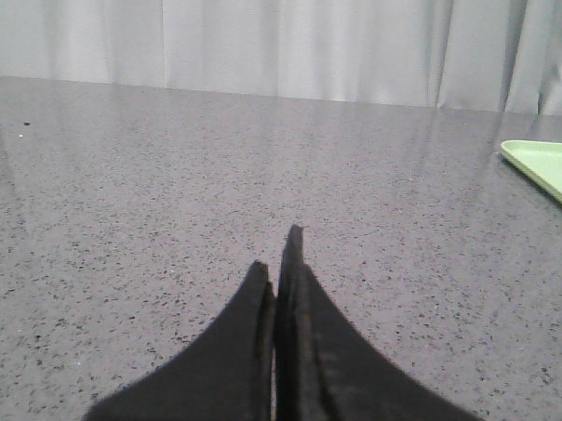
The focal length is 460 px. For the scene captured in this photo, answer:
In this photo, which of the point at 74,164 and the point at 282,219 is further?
the point at 74,164

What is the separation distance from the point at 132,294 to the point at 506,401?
0.190 metres

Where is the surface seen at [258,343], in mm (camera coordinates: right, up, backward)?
(-4, -24, -84)

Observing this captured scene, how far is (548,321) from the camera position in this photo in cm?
25.4

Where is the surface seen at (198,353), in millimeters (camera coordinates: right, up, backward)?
(-13, -23, -76)

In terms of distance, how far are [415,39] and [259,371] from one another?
2.312 ft

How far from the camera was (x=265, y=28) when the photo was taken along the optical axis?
687 mm

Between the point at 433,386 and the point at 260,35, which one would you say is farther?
the point at 260,35

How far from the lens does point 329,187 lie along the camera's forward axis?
0.404m

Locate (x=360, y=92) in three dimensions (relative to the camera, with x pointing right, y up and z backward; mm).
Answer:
(127, 189, -723)

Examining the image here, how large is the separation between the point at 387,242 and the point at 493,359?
4.43 inches

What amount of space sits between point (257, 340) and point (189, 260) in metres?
0.210

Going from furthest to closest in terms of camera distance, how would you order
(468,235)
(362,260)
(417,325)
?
(468,235) → (362,260) → (417,325)

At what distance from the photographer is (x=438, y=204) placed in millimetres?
383

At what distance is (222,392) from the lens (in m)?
0.063

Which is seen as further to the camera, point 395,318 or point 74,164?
point 74,164

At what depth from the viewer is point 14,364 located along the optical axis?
0.672 feet

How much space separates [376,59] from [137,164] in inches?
17.14

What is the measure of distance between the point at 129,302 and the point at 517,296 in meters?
0.222

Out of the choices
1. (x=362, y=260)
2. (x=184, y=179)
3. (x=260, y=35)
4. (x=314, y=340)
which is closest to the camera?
(x=314, y=340)

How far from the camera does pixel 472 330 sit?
24.3cm

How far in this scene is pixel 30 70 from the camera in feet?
2.403

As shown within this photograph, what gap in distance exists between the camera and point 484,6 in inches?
25.66
